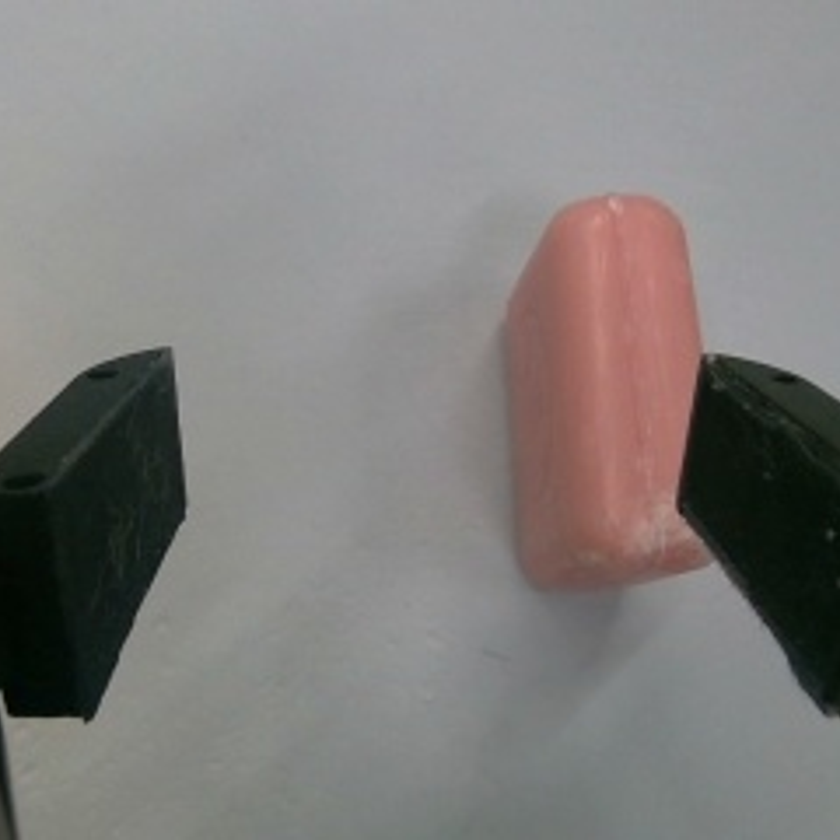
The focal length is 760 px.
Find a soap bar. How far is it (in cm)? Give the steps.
Pixel: (603, 320)
Edges: (597, 201), (609, 586)
Span in the image = √((609 - 597)² + (586 - 201)²) = 385 px
Actual span ≈ 7.6 cm
Distance = focal length × actual span / span in the image = 760 × 7.6 / 385 = 15.0 cm
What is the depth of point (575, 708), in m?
0.17
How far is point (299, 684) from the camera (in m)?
0.17
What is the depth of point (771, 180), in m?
0.22
